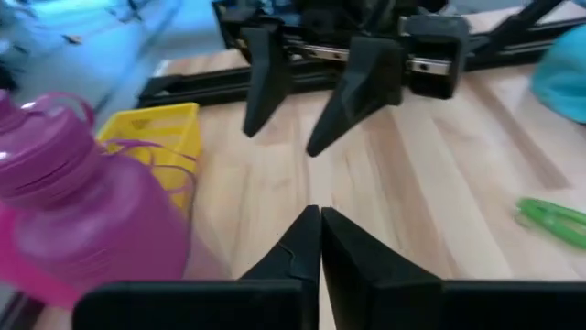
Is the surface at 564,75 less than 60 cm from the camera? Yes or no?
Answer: Yes.
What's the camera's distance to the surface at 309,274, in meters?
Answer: ~0.060 m.
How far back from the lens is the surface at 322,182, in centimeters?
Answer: ~32.1 cm.
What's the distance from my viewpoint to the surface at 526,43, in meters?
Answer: ~0.416 m.
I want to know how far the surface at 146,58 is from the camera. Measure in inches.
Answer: ~111.7 in.
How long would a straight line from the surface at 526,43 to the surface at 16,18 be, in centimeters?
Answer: ~592.0 cm.
